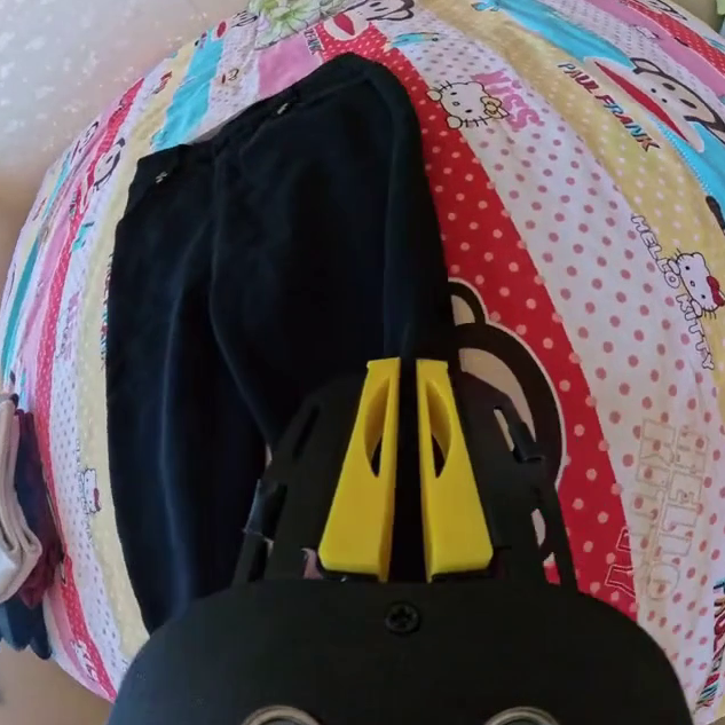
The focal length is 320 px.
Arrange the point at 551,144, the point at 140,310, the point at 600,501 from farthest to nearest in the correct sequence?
the point at 140,310 → the point at 551,144 → the point at 600,501

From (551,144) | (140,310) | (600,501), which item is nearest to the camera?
(600,501)

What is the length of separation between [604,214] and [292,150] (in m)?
0.317

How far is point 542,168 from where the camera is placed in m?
0.232

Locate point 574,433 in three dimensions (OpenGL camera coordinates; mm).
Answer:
(145, -48, -187)

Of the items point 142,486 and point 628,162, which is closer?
point 628,162

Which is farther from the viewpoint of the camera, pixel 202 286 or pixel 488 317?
pixel 202 286

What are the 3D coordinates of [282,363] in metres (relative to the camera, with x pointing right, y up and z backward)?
(-0.064, -0.001, -0.252)

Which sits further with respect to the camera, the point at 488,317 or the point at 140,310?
the point at 140,310

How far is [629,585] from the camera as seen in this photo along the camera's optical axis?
0.144 metres

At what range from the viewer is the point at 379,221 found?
0.862ft

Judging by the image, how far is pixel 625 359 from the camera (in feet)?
0.602

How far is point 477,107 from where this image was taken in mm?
265

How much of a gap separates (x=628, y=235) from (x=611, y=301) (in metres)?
0.069

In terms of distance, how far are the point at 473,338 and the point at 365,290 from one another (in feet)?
0.302

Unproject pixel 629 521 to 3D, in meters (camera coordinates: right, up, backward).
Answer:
(0.185, -0.112, -0.158)

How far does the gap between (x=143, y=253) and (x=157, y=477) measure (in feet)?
0.874

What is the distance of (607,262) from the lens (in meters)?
0.200

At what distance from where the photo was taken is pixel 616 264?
19.8 cm

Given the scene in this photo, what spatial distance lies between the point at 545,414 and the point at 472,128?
0.913 feet

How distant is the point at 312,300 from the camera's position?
259 mm

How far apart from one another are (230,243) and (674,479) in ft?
1.417

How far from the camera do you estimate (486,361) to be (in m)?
0.218
